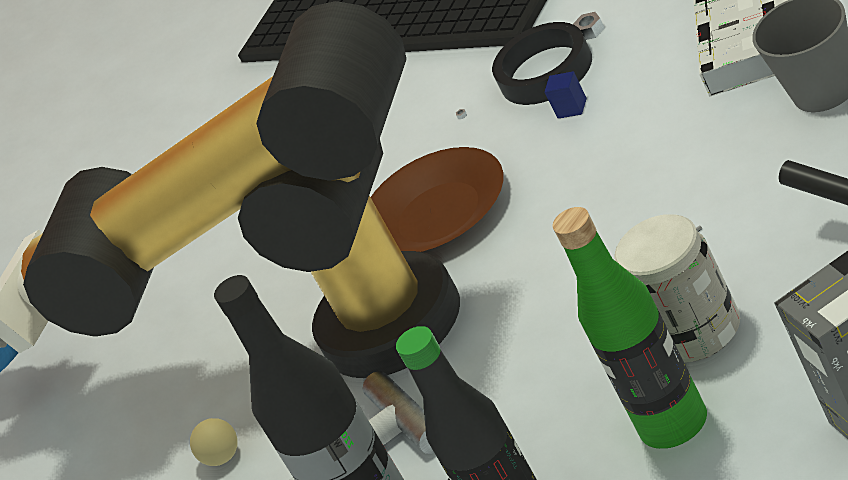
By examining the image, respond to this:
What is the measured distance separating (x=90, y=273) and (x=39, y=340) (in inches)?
13.85

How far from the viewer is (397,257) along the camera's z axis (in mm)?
2401

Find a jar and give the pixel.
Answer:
(682,283)

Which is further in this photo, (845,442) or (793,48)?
(793,48)

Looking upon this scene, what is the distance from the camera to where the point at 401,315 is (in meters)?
2.412

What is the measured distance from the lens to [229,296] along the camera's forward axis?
206.9 centimetres

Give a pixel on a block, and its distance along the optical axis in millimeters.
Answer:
[565, 95], 2576 millimeters

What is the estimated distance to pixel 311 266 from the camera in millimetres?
2350

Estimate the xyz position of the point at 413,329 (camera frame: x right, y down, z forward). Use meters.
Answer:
(-0.008, 0.069, 2.062)

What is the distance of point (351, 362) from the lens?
2409mm

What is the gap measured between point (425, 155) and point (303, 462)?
54.4 cm

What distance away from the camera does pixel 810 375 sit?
209.7cm

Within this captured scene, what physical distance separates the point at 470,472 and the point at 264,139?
35.3 centimetres

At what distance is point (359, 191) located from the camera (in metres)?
2.326

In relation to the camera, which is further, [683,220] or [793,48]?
[793,48]

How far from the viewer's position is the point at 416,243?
2534 millimetres

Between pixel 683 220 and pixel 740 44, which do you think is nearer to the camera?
pixel 683 220

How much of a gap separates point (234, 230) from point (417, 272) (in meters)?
0.302

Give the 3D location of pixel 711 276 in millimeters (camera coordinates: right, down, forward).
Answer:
(238, 30, 2220)
